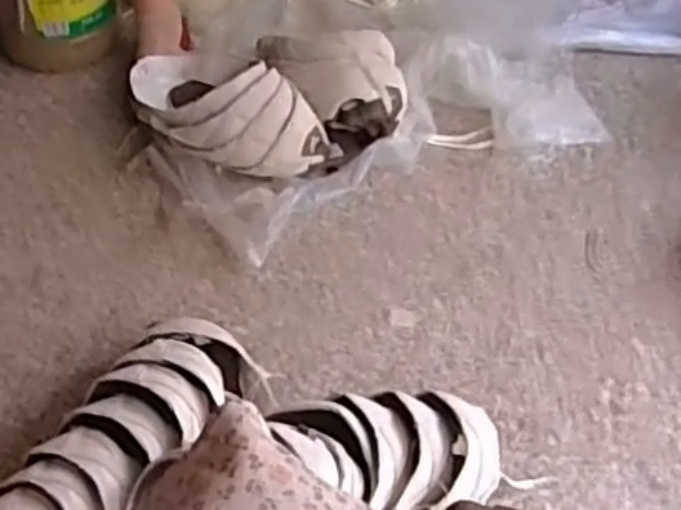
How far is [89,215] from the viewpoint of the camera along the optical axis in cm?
113.7

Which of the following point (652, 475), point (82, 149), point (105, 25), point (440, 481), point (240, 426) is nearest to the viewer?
point (240, 426)

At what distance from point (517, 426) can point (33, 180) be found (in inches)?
28.22

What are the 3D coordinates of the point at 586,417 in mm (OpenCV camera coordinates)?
(271, 181, 990)

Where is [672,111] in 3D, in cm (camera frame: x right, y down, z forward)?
(51.8, -22.6, 141.9)

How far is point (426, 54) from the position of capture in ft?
4.32

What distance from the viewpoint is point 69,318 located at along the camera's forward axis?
1.01 m

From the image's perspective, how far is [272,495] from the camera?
410 millimetres

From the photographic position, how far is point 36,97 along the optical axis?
1.29 meters

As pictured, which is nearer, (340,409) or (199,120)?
(340,409)

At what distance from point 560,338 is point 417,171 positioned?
321 mm

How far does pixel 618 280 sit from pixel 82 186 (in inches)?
28.44

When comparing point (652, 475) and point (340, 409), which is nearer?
point (340, 409)

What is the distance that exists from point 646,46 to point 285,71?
66.8 cm

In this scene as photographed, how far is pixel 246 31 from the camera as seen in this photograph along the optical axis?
4.518 ft

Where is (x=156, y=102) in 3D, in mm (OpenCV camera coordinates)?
(-265, -218, 1221)

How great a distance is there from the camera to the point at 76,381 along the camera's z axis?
3.136 ft

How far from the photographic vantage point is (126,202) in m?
1.16

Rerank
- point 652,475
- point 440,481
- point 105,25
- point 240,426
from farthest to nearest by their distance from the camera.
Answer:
point 105,25 → point 652,475 → point 440,481 → point 240,426

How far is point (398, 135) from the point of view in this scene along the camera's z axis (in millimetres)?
1269

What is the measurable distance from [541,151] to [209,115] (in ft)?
1.64

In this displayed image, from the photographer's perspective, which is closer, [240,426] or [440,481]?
[240,426]

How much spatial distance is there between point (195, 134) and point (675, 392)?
67.0cm
